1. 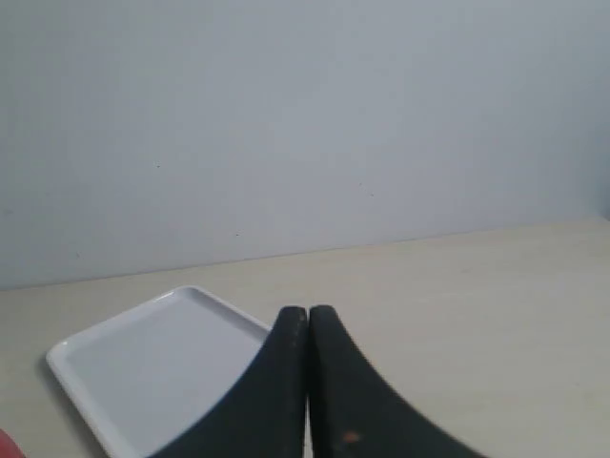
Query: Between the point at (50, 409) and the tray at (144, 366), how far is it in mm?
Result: 88
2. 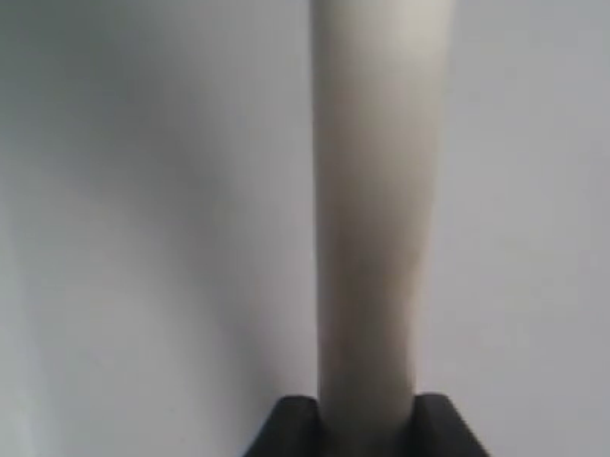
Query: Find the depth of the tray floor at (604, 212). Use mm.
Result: 154
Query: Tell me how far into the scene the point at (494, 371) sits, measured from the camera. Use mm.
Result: 161
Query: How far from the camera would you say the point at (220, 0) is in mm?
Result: 156
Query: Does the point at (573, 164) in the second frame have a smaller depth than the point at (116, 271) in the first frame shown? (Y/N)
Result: Y
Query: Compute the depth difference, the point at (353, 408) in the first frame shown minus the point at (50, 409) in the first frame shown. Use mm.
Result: -366
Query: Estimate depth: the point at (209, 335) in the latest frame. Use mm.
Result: 168
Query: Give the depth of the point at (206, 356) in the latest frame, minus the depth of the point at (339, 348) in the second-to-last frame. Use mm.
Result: 76
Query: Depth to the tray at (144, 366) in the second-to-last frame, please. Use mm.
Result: 483
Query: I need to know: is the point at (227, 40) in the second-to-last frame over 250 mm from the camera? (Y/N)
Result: Y
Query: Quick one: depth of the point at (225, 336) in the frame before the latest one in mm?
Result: 514
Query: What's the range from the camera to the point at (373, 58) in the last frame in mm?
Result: 84
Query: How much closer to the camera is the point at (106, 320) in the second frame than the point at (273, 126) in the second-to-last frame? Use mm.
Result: 462
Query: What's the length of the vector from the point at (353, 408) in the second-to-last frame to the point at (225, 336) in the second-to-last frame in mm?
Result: 463
